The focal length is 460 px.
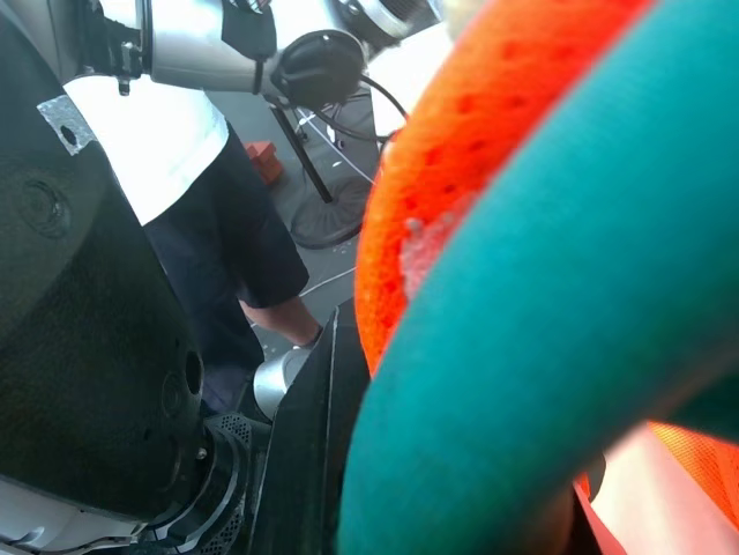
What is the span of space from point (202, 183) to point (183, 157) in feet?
0.283

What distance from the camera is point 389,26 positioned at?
1.009ft

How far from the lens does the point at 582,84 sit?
4.9cm

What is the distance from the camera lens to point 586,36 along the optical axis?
5.4 centimetres

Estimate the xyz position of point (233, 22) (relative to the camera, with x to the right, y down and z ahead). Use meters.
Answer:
(-0.084, -0.165, 0.293)

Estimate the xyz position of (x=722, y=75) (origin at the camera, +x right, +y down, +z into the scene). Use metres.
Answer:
(0.033, -0.019, 0.042)

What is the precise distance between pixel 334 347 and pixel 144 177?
623 millimetres

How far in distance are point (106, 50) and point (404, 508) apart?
0.307 m

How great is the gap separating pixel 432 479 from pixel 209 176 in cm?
73.3

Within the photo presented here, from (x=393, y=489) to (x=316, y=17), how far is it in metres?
0.320

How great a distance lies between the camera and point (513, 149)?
0.060m

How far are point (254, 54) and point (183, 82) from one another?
0.053 metres

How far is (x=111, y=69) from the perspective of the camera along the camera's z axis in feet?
0.888

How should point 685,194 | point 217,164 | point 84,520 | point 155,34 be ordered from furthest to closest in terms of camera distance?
1. point 217,164
2. point 155,34
3. point 84,520
4. point 685,194

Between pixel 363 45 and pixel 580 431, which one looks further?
pixel 363 45

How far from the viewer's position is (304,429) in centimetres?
6.6

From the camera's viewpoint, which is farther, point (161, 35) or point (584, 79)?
point (161, 35)

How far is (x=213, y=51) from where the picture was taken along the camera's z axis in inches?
11.57

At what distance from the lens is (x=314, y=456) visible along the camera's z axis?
0.208ft

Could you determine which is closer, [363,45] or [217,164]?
[363,45]

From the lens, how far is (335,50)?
304 millimetres

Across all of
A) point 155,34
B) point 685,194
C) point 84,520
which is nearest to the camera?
point 685,194

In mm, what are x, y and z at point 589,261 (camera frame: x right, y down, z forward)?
(23, -2, 46)
